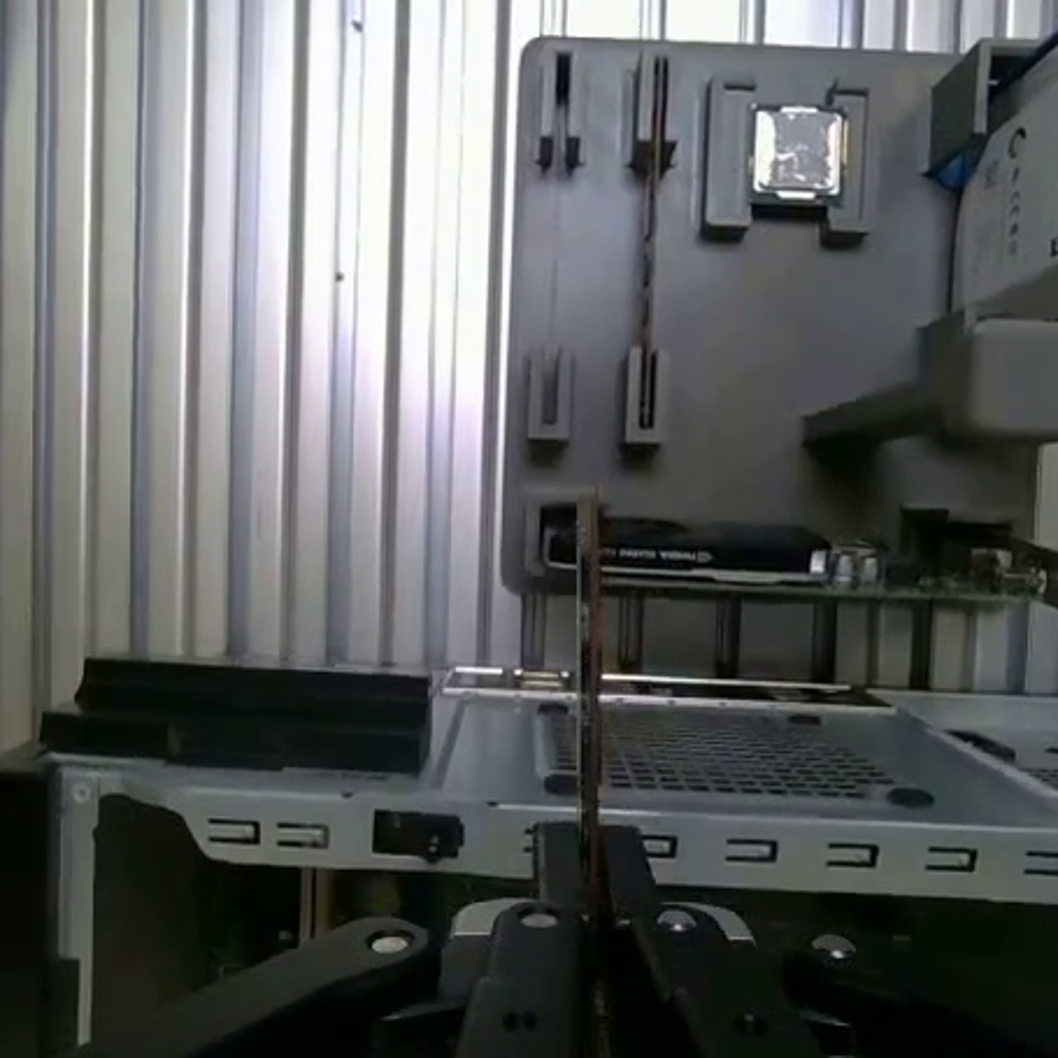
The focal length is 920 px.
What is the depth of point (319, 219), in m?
0.360
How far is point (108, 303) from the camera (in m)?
0.360
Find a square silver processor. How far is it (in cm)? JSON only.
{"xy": [796, 138], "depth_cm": 34.0}
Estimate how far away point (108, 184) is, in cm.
35.8
